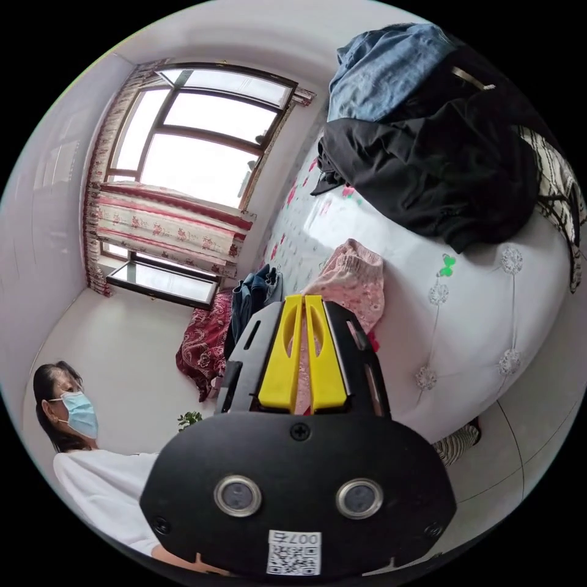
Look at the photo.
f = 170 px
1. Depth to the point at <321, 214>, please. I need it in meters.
Roughly 0.687 meters from the viewpoint.
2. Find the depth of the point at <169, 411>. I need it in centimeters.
I'd say 117.1 centimeters.
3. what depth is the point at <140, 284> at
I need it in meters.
Maybe 1.628 meters.
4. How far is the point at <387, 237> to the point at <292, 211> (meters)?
The distance is about 1.006 meters.
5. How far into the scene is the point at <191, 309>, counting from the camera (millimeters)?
The point at <191, 309> sits about 2171 millimeters away.
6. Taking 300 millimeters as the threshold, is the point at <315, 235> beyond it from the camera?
Yes.
